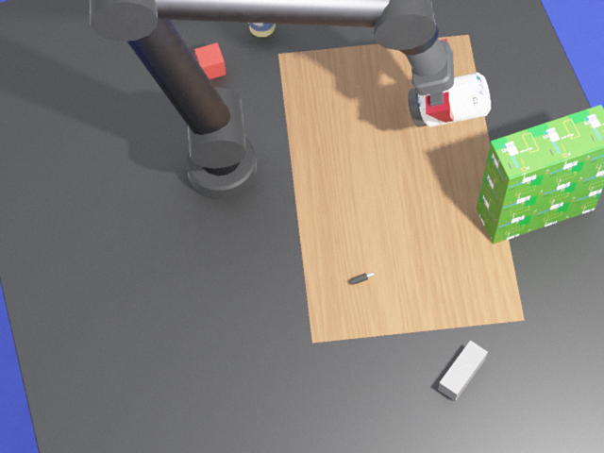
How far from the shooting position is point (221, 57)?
2109 mm

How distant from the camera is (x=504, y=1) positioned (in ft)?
7.186

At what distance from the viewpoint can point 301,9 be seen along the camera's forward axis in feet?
5.545

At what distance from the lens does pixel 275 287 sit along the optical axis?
1972 mm

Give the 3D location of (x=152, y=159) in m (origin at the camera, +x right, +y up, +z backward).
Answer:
(-0.233, 0.105, -2.073)

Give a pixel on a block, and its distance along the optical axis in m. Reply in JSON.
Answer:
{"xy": [210, 60], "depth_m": 2.106}

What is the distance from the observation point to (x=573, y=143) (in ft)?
6.009

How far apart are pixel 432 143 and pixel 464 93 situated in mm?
179

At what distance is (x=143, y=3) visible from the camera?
1.595 meters

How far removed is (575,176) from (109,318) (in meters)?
0.703

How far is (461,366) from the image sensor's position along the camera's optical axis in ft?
6.168

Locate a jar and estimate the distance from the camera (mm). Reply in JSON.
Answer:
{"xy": [461, 101], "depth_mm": 1911}

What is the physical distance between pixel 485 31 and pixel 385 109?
220 millimetres

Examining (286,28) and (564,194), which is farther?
(286,28)

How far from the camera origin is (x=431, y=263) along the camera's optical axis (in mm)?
1984

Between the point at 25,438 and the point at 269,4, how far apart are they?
1310 mm

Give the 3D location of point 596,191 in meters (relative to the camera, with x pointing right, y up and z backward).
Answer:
(0.433, 0.052, -1.957)

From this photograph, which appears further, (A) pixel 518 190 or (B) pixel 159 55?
(A) pixel 518 190

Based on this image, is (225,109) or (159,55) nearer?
(159,55)
